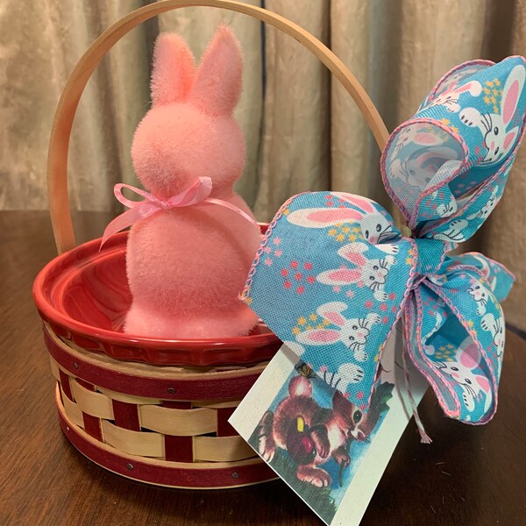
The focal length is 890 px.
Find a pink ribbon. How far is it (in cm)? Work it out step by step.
Pixel: (160, 203)
Endpoints: (108, 224), (245, 212)
Span in the image = sqrt((245 - 108)^2 + (224 - 212)^2) = 138 px
Actual span: about 6.8 cm
Distance from the camera = focal length * actual span / span in the image = 890 * 6.8 / 138 = 43.9 cm
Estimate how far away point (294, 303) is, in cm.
36.2
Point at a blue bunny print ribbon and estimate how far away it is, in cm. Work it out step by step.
Pixel: (393, 273)
Endpoints: (335, 386), (511, 57)
Span in the image = sqrt((511 - 335)^2 + (386 - 57)^2) = 373 px
Actual span: about 15.5 cm
Distance from the camera = focal length * actual span / span in the image = 890 * 15.5 / 373 = 37.0 cm
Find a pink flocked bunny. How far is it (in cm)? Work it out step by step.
Pixel: (195, 235)
Endpoints: (188, 337), (222, 27)
Span in the image = sqrt((222 - 188)^2 + (337 - 27)^2) = 312 px
Actual span: about 15.4 cm
Distance from the camera = focal length * actual span / span in the image = 890 * 15.4 / 312 = 43.9 cm
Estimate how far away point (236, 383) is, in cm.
38.6
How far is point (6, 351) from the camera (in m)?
0.540
